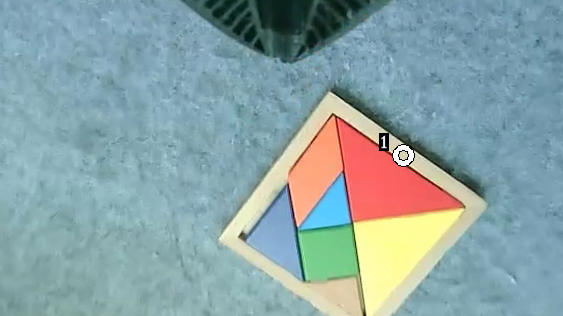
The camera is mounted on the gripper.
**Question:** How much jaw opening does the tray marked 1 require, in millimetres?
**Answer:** 119

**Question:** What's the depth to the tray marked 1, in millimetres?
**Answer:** 286

